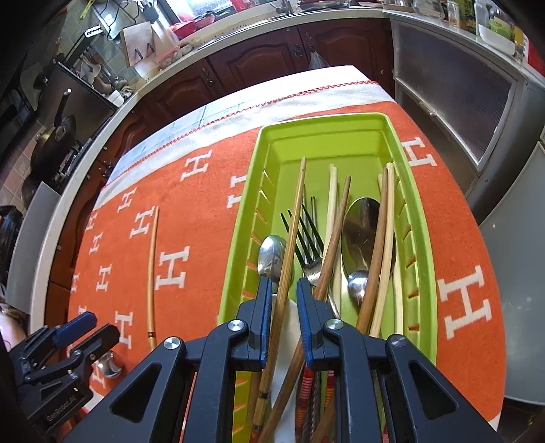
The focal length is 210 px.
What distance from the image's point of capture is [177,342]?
0.066 m

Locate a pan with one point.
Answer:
[55, 143]

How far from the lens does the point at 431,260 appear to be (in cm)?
8.8

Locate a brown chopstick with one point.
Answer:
[292, 232]

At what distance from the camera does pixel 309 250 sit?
0.497 feet

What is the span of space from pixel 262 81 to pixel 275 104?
59.7 centimetres

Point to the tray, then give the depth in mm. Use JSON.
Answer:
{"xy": [238, 258], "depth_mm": 130}

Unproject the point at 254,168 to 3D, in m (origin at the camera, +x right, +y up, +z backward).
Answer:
(-0.021, 0.051, -0.159)

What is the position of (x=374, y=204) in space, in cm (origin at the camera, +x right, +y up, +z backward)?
(6.5, 2.0, -13.5)

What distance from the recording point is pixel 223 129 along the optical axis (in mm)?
290

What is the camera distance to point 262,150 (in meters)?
0.176

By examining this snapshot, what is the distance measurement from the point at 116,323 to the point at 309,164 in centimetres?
30.6

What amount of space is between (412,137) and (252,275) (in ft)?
0.720

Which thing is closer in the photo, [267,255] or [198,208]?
[267,255]

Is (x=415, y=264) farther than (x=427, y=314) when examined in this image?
Yes

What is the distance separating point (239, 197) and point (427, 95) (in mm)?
729

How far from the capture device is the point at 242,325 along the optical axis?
0.079 metres

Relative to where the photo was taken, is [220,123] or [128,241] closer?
[128,241]

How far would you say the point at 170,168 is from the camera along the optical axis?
291 mm

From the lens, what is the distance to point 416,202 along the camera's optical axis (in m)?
0.105
